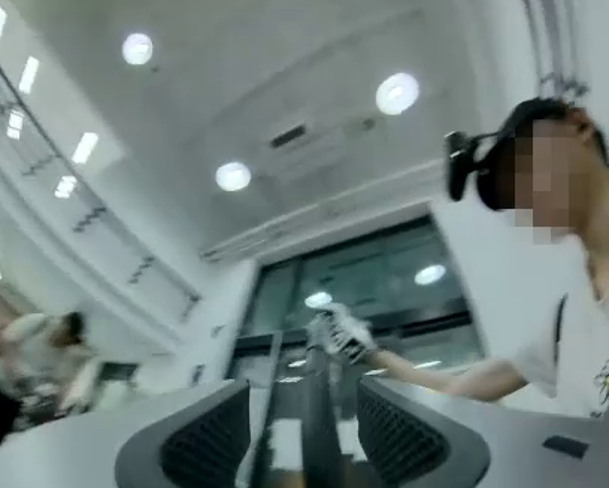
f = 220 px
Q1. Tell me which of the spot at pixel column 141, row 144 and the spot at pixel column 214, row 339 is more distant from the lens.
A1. The spot at pixel column 141, row 144 is farther.

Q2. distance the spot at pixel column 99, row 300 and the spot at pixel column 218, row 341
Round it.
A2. roughly 2.0 m

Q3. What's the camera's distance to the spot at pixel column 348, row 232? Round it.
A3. Looks like 4.4 m.

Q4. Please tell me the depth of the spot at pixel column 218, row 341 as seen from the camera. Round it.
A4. About 3.5 m.

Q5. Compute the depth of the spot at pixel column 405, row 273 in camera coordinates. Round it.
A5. It's 3.5 m away.

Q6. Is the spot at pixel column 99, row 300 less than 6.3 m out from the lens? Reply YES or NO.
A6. YES

